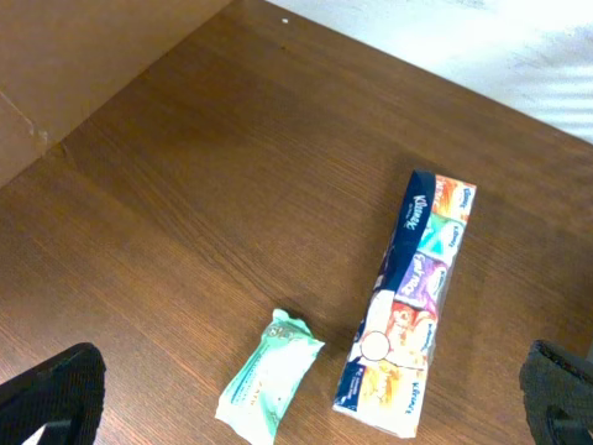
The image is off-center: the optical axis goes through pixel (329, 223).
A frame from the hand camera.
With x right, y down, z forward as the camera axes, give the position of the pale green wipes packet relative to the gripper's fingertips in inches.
(-2.6, 4.9, 10.9)

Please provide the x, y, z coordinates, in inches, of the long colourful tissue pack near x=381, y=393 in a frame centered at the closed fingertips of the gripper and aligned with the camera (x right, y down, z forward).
(1.8, 4.5, 10.0)

